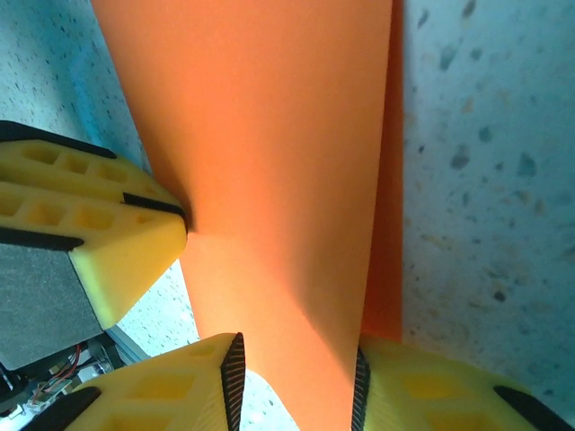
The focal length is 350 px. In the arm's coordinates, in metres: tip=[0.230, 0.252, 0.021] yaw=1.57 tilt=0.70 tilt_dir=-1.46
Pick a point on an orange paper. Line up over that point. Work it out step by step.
Orange paper: pixel (254, 98)
Going straight down, the gripper lands at: (323, 320)
Gap right in the image ≈ -0.022 m
Gap up in the image ≈ 0.060 m
Image right, in the arm's axes = (cos(yaw), sin(yaw)) = (cos(1.57), sin(1.57)) = (0.001, 1.000)
Image up, in the arm's axes = (-sin(yaw), cos(yaw)) = (-1.000, 0.001)
Move = gap right * image right + gap up * image up = -0.022 * (0.001, 1.000) + 0.060 * (-1.000, 0.001) = (-0.060, -0.022) m
New position = tip + move = (0.230, 0.252) + (-0.060, -0.022) = (0.170, 0.230) m
Length of the move = sqrt((-0.060)^2 + (-0.022)^2) = 0.064 m
Lined up already (within 0.02 m)? 0.064 >= 0.02, so no
